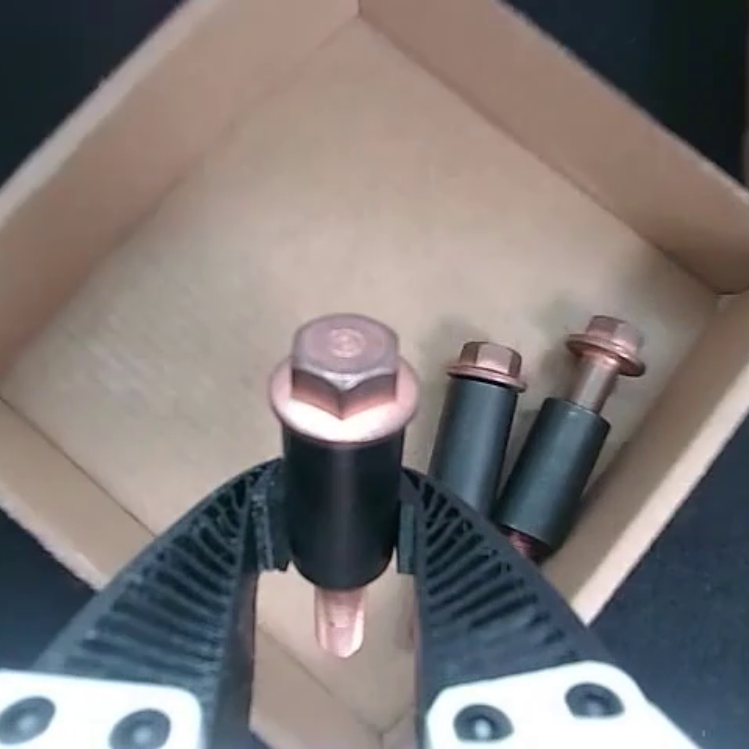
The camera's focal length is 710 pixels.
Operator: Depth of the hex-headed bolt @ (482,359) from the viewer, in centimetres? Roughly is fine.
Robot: 18 centimetres
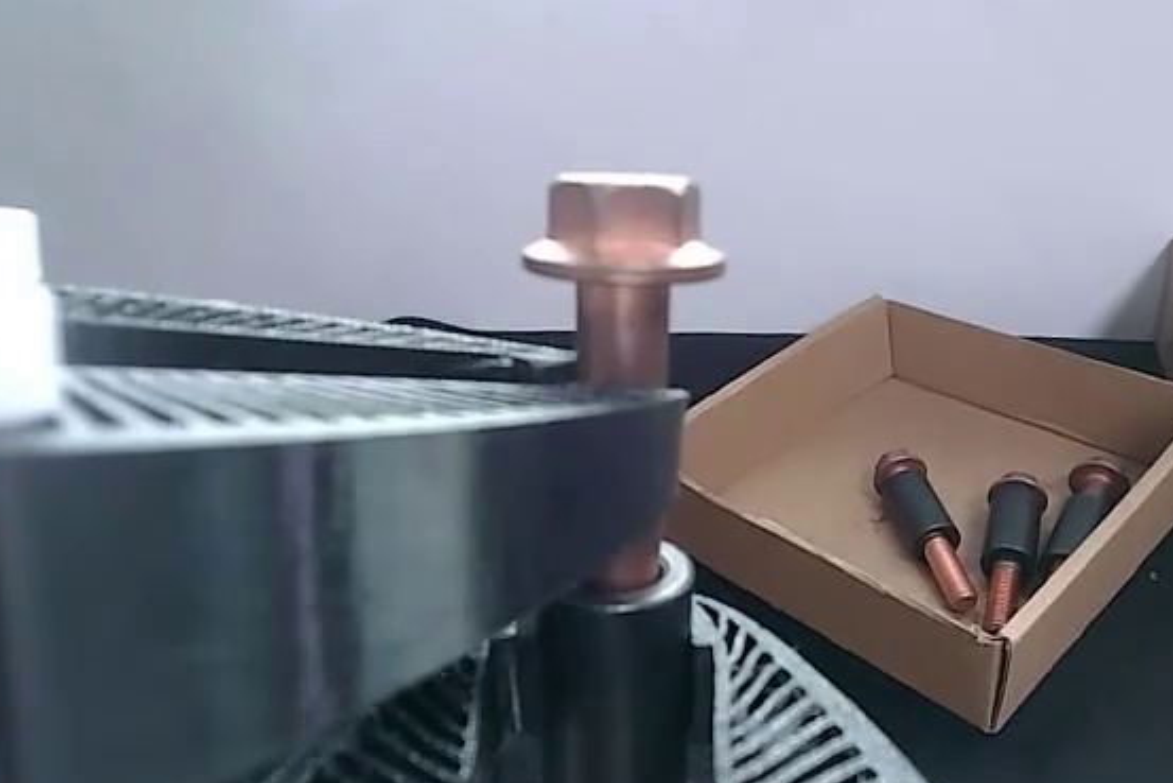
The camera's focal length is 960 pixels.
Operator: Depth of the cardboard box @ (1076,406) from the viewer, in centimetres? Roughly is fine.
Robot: 39 centimetres
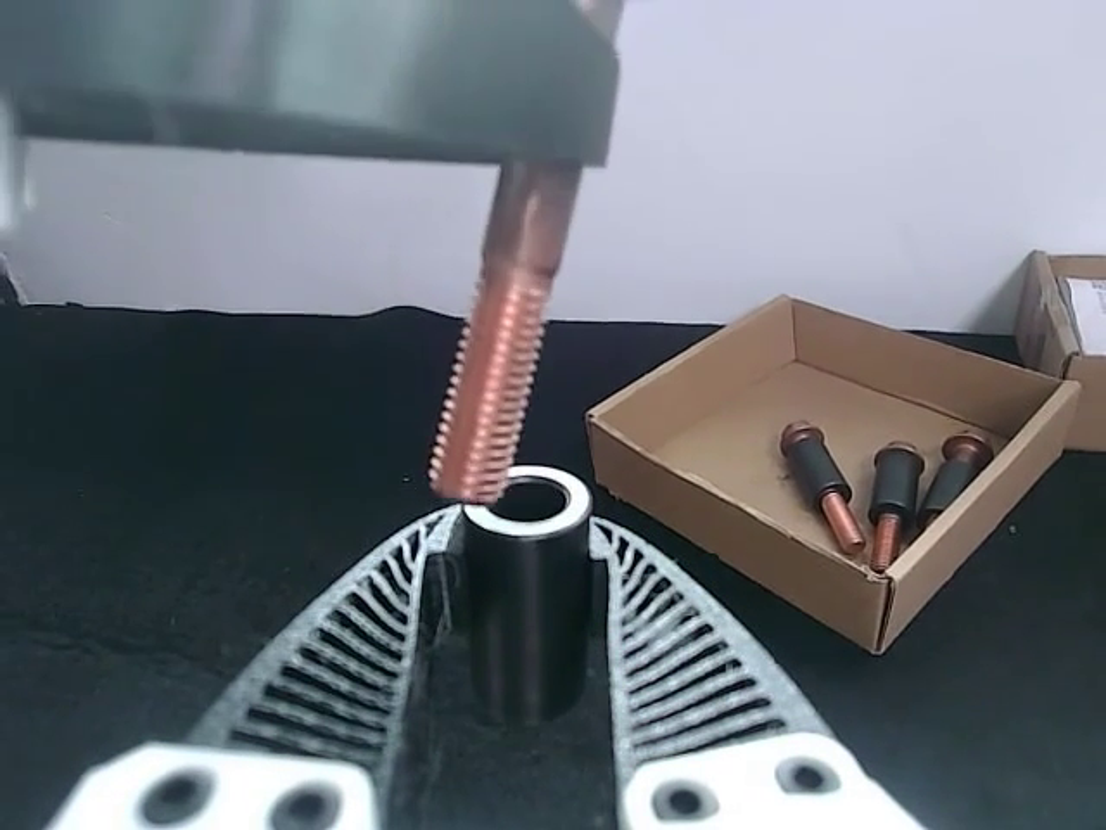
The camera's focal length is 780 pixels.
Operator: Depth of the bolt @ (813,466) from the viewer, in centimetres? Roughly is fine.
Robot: 35 centimetres
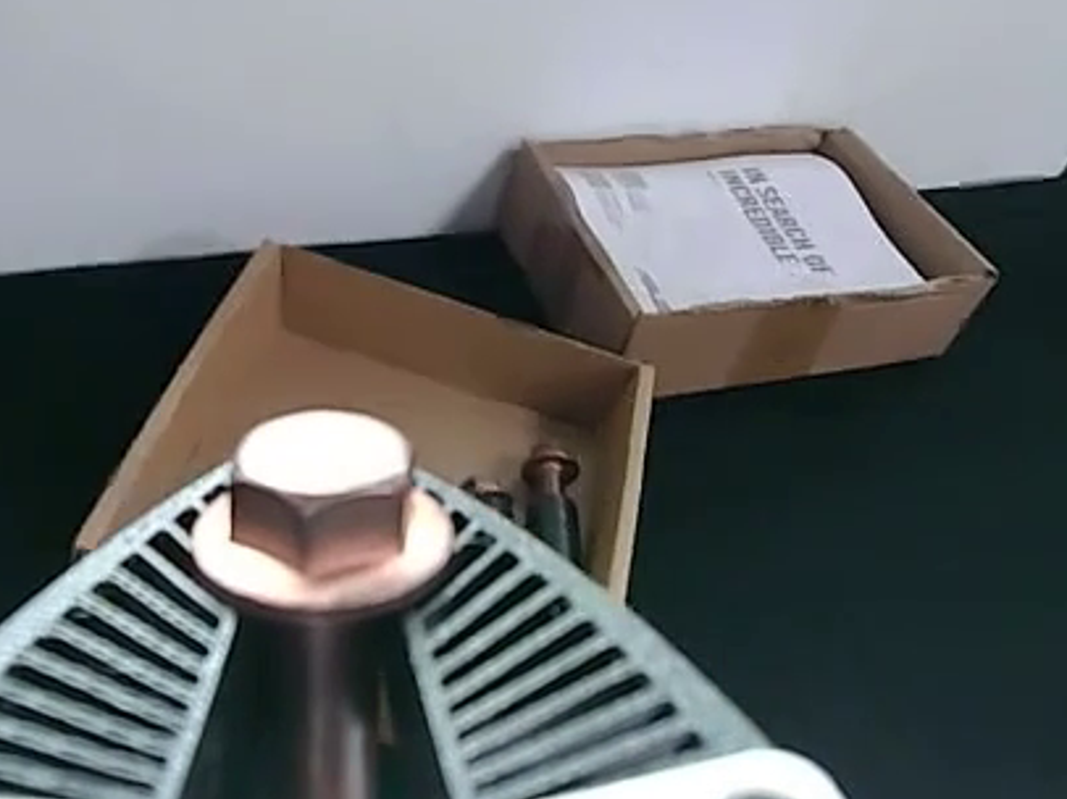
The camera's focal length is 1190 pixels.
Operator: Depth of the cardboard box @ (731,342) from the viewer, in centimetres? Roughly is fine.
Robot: 49 centimetres
